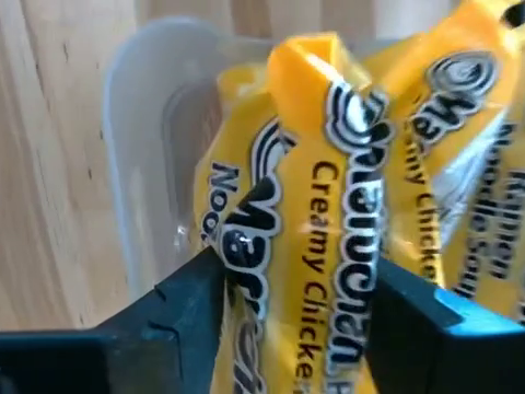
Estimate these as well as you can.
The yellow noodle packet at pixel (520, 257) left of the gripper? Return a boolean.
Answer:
false
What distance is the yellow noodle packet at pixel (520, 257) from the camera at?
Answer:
11.6 centimeters
